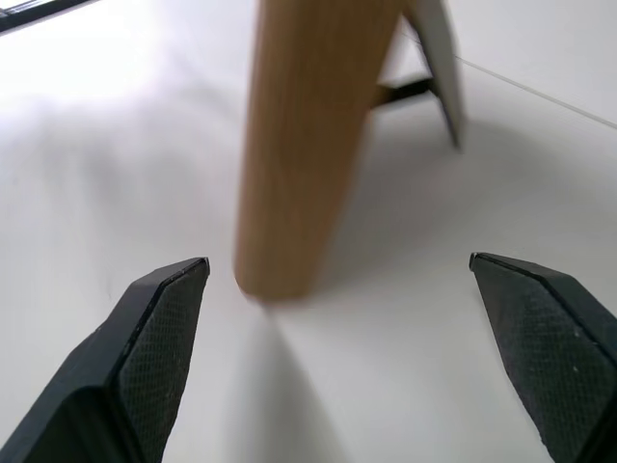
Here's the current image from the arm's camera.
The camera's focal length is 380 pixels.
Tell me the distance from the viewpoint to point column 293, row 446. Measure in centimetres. 11.2 centimetres
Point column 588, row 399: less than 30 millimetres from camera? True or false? False
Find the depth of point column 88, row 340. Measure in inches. 2.5 inches
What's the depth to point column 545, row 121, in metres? 0.206 metres
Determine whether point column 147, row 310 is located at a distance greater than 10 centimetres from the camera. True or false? False
